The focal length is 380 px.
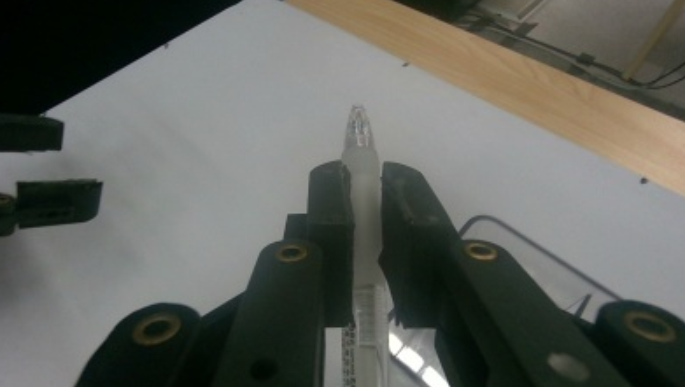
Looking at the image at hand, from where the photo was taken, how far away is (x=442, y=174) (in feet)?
0.891

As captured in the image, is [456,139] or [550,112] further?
[550,112]

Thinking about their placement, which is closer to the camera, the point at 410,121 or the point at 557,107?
the point at 410,121

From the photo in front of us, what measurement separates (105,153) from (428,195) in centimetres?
29.4

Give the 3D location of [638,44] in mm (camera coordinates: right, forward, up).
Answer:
(1088, 1413, 547)

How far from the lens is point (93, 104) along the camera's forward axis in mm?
331

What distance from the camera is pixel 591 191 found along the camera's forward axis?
259 millimetres

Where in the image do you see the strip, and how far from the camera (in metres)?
(507, 84), 0.349 metres

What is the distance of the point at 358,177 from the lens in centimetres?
10.1

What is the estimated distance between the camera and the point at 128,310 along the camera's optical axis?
223mm

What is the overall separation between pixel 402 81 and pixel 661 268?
0.727 ft

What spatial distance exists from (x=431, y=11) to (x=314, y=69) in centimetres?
126.5

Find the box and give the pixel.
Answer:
(540, 281)

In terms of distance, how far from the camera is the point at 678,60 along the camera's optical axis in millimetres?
1345

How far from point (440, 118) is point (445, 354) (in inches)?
9.88

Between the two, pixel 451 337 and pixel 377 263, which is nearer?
pixel 451 337

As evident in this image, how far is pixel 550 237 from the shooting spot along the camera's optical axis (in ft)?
0.791

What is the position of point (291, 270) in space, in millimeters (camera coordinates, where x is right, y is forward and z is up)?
(-9, 69, -14)

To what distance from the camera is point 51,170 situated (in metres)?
0.288
